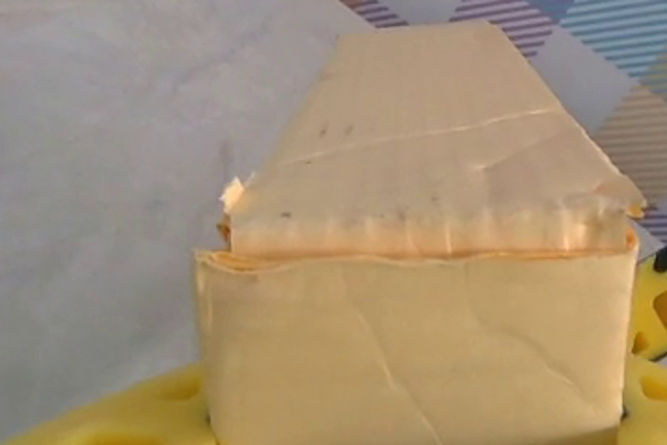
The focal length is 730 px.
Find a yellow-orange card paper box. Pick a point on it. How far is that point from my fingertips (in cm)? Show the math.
Where the fingertips would meet: at (420, 402), depth ~ 9.3 cm
Yellow-orange card paper box: at (414, 300), depth ~ 6.5 cm
Forward = object depth - fingertip depth = 6.5 - 9.3 = -2.8 cm
Right of the fingertips ~ -0.1 cm
Down from the fingertips ~ -2.0 cm
Straight-line distance = sqrt(forward**2 + right**2 + down**2) = sqrt((-2.8)**2 + (-0.1)**2 + (-2.0)**2) = 3.4 cm
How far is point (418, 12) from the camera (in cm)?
72.6
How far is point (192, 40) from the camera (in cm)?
52.1
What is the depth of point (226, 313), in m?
0.065
